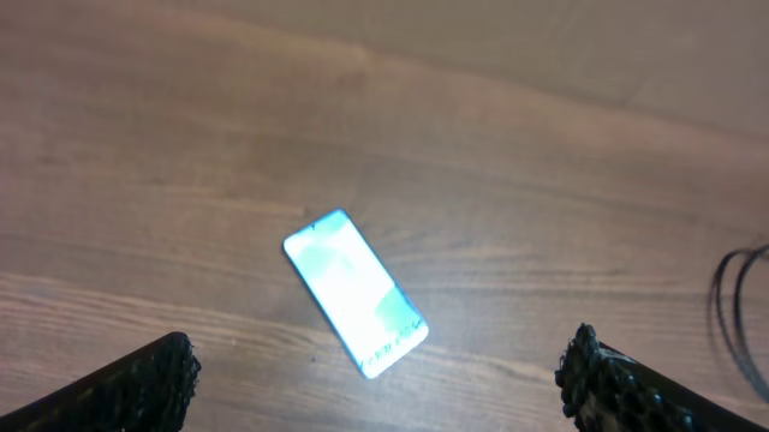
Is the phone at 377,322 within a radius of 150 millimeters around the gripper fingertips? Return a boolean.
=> false
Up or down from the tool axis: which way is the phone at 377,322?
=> down
